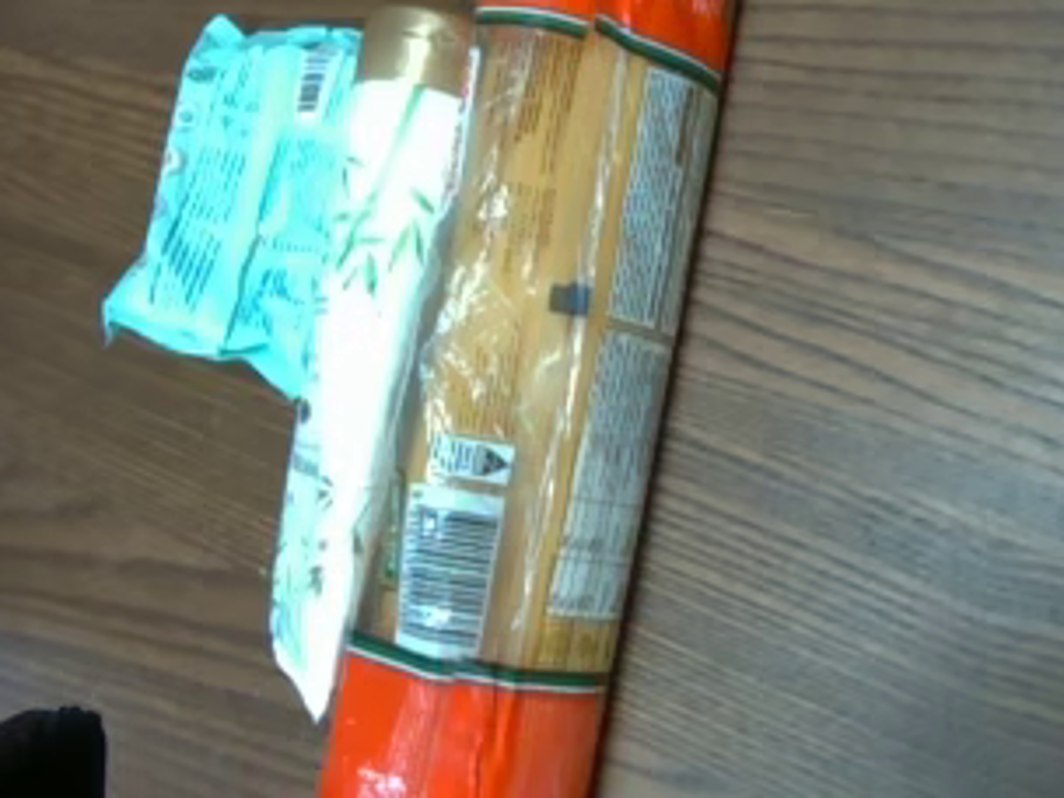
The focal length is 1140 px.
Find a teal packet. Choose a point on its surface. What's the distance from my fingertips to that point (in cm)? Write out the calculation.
Where the fingertips would meet: pixel (638, 777), depth: about 9.5 cm
Teal packet: pixel (211, 295), depth: about 37.9 cm
Forward = object depth - fingertip depth = 37.9 - 9.5 = 28.4 cm
Right of the fingertips: about -14.3 cm
Down from the fingertips: about -5.6 cm
Straight-line distance = sqrt(forward^2 + right^2 + down^2) = sqrt(28.4^2 + (-14.3)^2 + (-5.6)^2) = 32.3 cm
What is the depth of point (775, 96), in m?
0.351
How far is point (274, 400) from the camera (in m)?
0.403
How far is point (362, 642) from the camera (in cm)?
31.0
